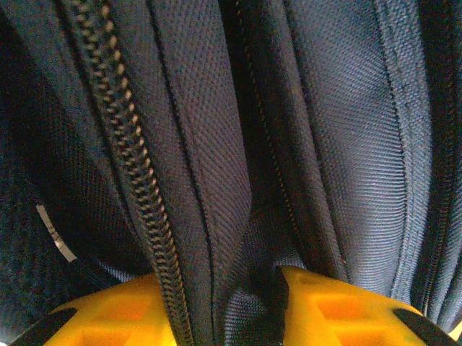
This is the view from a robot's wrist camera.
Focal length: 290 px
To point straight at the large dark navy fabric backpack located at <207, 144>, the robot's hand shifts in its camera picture up.
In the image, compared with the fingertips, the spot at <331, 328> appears lower.
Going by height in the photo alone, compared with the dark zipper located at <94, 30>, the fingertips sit lower.
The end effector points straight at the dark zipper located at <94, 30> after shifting 2 cm to the left and 7 cm up.
